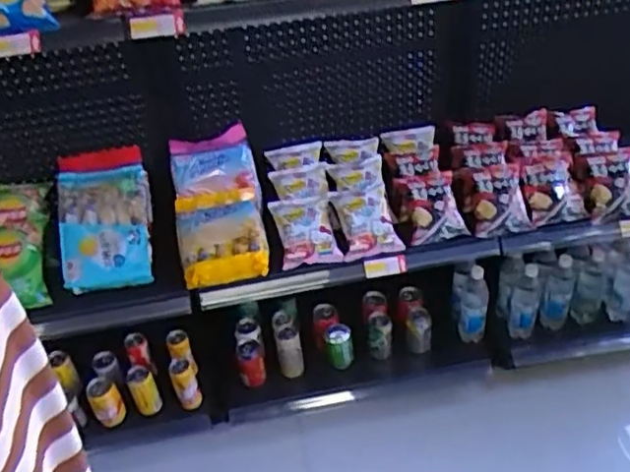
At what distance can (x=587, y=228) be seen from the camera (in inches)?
55.65

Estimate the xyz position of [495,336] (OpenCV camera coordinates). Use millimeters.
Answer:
(439, 245, 1613)

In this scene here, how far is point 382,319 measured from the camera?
5.170ft

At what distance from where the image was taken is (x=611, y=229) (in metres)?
1.417

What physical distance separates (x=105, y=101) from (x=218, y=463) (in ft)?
2.816

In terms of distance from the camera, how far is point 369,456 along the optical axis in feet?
5.173

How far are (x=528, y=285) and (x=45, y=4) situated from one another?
1.127 metres

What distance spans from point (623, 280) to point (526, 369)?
1.020ft

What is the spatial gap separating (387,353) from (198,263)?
1.706 feet

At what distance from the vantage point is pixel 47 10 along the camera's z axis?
3.701 ft

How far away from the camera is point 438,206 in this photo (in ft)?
4.663

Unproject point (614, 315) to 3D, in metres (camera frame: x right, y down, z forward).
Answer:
(0.723, 0.191, 1.590)

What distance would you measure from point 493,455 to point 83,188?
109.1 cm

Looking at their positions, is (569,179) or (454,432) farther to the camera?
(454,432)

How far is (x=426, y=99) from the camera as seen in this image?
1.551 metres

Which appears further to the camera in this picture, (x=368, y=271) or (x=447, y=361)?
(x=447, y=361)

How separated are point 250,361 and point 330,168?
0.479 meters

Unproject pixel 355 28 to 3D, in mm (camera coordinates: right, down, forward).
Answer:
(85, -433, 1392)

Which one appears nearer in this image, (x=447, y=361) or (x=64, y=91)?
(x=64, y=91)

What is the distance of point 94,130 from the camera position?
150.8cm

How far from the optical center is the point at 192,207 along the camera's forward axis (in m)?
1.493
